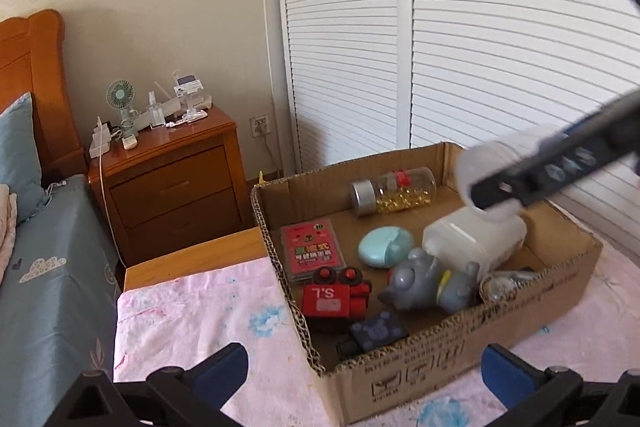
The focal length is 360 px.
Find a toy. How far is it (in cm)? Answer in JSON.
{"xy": [383, 247], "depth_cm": 32.7}
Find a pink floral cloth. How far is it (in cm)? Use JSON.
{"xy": [628, 324], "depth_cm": 28.6}
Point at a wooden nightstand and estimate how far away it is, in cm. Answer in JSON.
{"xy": [176, 192], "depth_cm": 98.2}
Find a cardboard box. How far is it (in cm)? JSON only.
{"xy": [442, 345], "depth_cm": 22.0}
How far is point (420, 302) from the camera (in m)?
0.276
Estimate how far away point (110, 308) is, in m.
0.703
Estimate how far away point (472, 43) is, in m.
0.561
